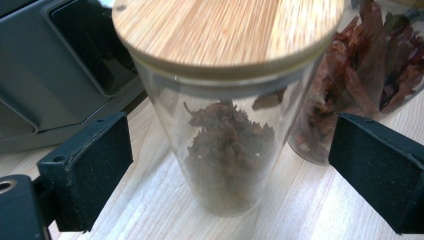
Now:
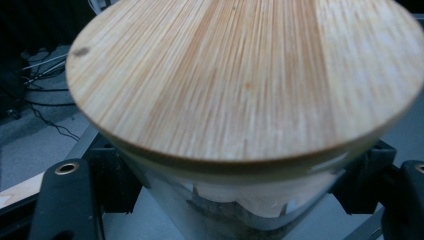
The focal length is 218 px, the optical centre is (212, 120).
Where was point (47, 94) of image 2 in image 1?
out of view
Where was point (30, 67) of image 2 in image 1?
out of view
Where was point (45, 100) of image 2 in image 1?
out of view
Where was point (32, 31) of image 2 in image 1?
out of view
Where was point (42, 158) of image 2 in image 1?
out of view
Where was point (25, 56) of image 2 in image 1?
out of view
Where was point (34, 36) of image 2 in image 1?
out of view
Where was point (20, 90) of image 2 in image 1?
out of view
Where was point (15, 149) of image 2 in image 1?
out of view
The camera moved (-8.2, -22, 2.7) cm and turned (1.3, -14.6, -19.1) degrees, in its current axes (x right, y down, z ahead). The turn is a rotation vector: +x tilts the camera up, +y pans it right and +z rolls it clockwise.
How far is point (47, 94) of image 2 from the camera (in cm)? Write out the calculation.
In image 1: out of view, so can't triangulate
Estimated depth ≈ 147.1 cm
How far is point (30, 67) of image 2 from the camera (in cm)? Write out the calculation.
In image 1: out of view, so can't triangulate
Estimated depth ≈ 158.5 cm
